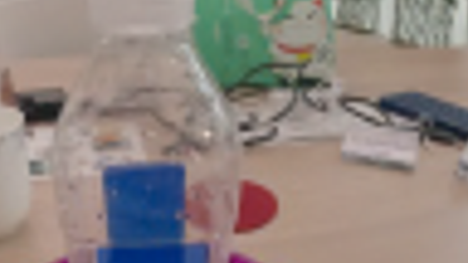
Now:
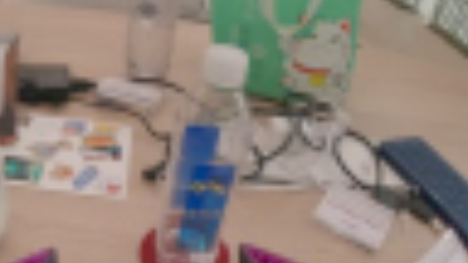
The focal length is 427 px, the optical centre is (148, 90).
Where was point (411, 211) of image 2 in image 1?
[432, 138]
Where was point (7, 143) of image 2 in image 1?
hidden
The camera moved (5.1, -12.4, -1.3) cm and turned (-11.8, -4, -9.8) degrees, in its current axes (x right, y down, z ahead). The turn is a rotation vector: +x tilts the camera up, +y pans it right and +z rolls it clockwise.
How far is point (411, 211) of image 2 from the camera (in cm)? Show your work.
Same point in image 1: (432, 138)
Lens distortion: too large to triangulate
Depth by eye: about 46.3 cm
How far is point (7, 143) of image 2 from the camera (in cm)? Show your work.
Same point in image 1: hidden, so can't triangulate
Depth by eye: about 51.9 cm
